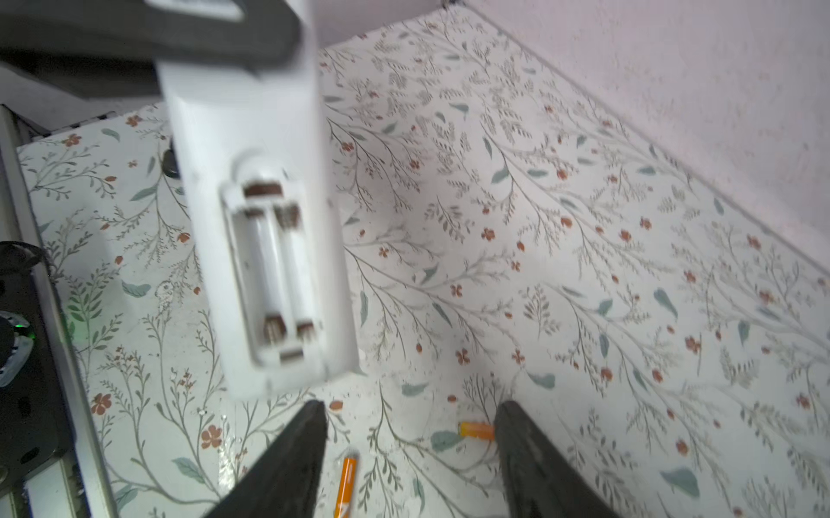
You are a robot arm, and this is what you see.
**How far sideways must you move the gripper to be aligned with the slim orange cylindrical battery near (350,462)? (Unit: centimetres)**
Left by 4.6 cm.

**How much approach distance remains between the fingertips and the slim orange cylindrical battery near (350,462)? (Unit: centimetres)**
Roughly 7.0 cm.

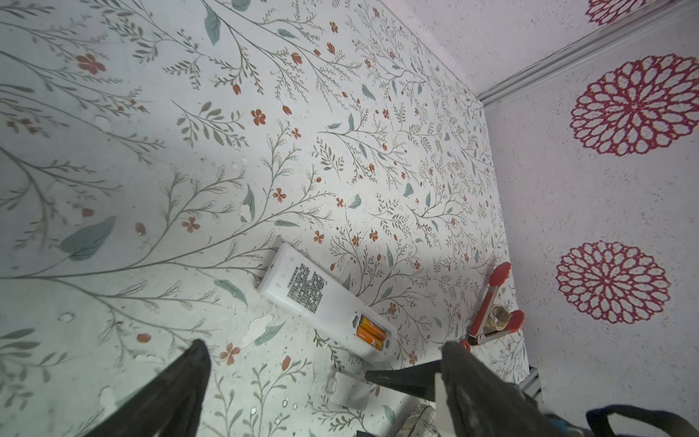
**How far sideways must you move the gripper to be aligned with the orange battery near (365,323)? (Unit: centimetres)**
Right by 4.2 cm.

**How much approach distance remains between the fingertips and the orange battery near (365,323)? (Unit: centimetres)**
Roughly 12.9 cm.

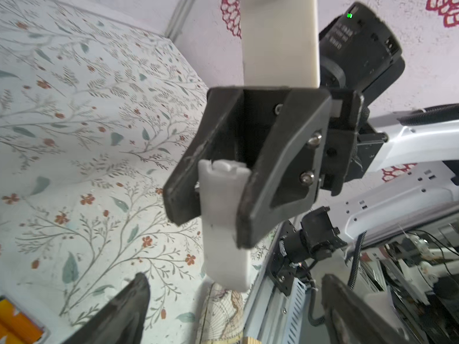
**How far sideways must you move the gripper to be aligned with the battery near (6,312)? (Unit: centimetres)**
Left by 19.7 cm.

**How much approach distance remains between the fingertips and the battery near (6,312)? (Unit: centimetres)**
Roughly 4.1 cm.

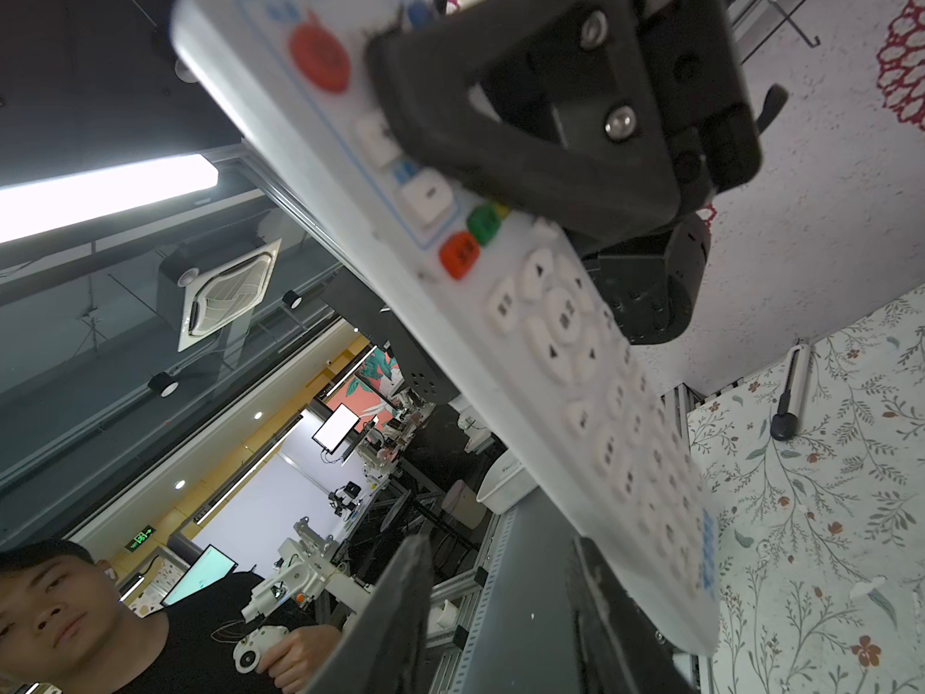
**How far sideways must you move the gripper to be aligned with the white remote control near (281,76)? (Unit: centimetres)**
Left by 3.1 cm.

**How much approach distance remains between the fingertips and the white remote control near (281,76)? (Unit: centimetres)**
Roughly 0.7 cm.

